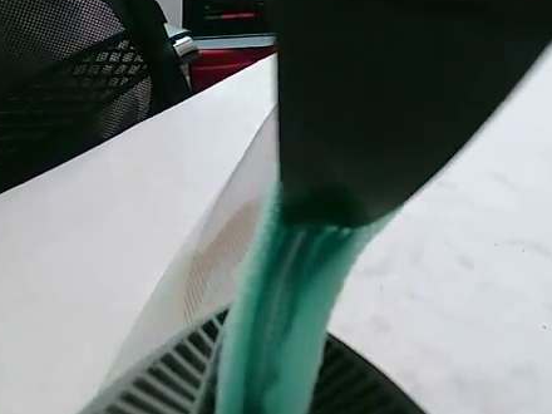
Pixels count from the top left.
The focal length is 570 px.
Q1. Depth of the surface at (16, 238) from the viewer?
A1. About 47.1 centimetres.

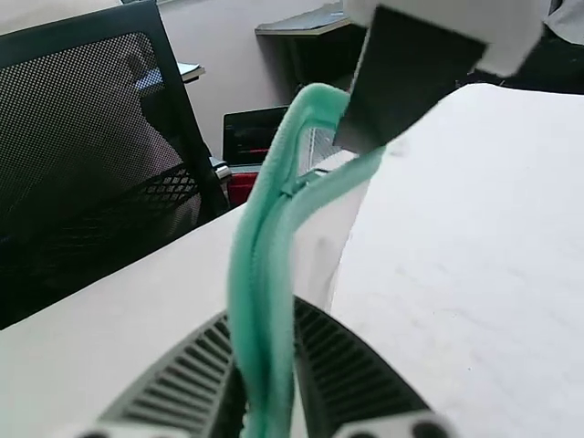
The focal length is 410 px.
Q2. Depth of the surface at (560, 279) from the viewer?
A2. About 31.3 centimetres.

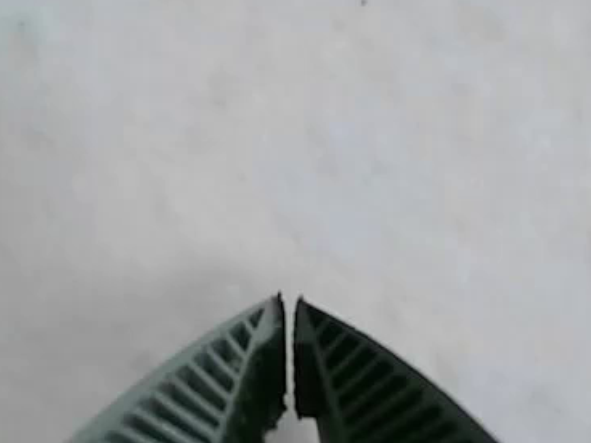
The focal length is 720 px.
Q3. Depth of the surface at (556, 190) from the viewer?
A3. About 13.2 centimetres.

